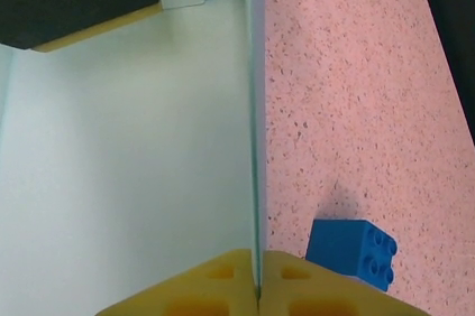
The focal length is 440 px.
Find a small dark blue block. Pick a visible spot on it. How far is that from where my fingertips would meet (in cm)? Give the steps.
Where the fingertips would meet: at (259, 272), depth ~ 9.3 cm
Small dark blue block: at (353, 248), depth ~ 24.3 cm
Ahead = object depth - fingertip depth = 24.3 - 9.3 = 15.0 cm
Right of the fingertips ~ 5.4 cm
Down from the fingertips ~ 4.2 cm
Straight-line distance = sqrt(ahead**2 + right**2 + down**2) = sqrt(15.0**2 + 5.4**2 + 4.2**2) = 16.5 cm
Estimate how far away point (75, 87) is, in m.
0.17
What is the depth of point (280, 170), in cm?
26.0
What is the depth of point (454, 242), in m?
0.40
